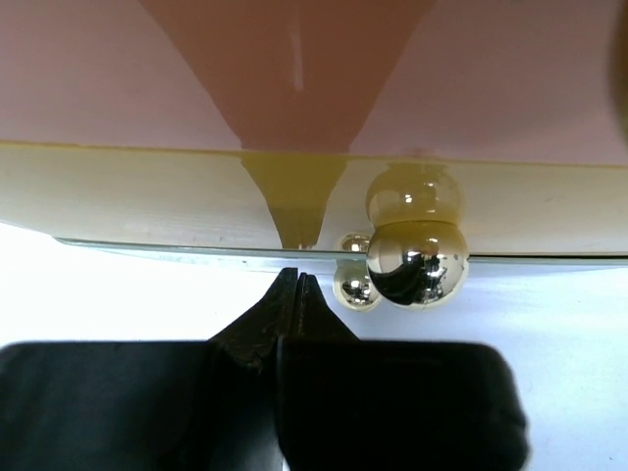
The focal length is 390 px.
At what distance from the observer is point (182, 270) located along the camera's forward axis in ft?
0.721

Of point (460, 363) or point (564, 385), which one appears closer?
point (460, 363)

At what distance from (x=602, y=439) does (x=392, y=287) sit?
21.7 centimetres

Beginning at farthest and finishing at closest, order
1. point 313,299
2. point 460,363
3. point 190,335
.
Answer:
point 190,335 > point 313,299 > point 460,363

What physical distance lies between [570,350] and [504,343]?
0.129ft

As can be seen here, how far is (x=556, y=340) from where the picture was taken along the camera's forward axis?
0.222 m

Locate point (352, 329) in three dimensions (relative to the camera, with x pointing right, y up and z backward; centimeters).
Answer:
(2.2, -5.1, -21.8)

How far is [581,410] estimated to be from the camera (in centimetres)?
21.6

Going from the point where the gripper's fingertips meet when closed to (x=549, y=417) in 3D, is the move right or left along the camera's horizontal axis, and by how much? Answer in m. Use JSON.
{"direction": "right", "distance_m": 0.139}

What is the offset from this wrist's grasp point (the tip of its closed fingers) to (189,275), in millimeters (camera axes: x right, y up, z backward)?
(-65, -4, -70)

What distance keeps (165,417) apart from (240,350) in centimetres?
4.5

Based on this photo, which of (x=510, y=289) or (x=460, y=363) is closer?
(x=460, y=363)

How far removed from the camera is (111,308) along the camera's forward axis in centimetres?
21.5

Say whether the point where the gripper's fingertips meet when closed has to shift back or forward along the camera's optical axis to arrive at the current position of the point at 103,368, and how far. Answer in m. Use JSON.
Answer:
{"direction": "back", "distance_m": 0.117}

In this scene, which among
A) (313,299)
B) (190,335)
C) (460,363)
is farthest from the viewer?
(190,335)

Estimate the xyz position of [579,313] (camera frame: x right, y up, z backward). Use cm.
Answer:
(15.7, -4.4, -22.5)

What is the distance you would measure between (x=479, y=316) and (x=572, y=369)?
0.061 meters

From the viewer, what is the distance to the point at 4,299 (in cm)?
21.3

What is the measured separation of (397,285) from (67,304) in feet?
0.672

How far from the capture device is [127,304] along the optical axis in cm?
21.6

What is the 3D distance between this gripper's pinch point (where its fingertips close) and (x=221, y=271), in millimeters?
85

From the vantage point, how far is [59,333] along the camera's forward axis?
0.212 m

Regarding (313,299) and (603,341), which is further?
(603,341)

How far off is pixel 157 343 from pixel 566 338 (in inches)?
9.94

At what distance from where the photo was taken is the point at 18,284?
0.215m

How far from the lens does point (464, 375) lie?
0.105 feet

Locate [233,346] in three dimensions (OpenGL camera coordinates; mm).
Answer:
(-16, -22, -77)
